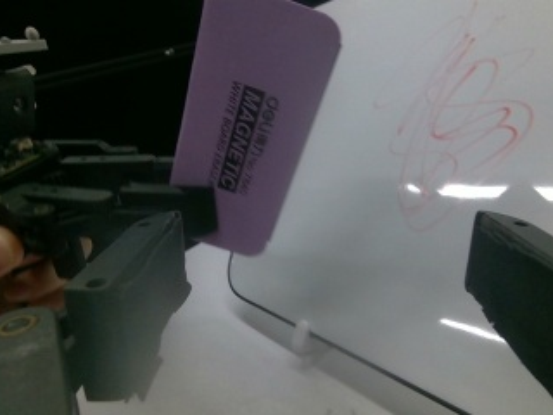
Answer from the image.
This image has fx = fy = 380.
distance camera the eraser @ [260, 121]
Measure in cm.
14.8 cm from the camera.
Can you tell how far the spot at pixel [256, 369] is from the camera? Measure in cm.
Close to 29.8 cm.
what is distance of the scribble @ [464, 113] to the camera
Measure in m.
Somewhere near 0.224 m.
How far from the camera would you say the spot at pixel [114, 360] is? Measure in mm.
69 mm from the camera.
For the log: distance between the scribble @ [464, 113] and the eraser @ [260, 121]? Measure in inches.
~5.7 in
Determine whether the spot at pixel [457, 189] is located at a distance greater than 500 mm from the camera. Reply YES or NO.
NO.
